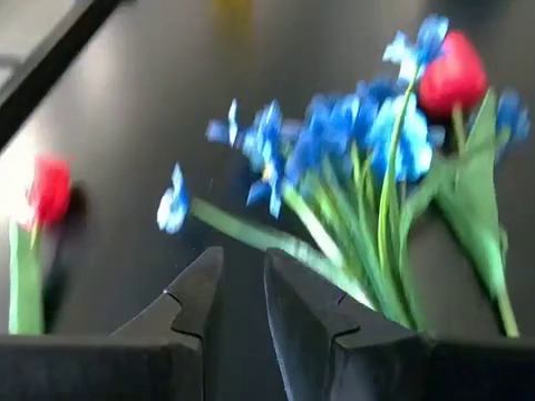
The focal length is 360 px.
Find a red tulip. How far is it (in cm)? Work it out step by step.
Position in the image: (454, 79)
Edges: (430, 63), (483, 96)
Apparent size = √((483 − 430)² + (96 − 63)²) = 62 px
True size ≈ 3.5 cm
Distance from the camera = focal length × true size / apparent size = 360 × 3.5 / 62 = 20.3 cm
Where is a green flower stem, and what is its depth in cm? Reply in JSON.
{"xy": [26, 323], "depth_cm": 20.2}
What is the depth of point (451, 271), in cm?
17.9
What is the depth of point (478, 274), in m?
0.176
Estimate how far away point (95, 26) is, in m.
0.382
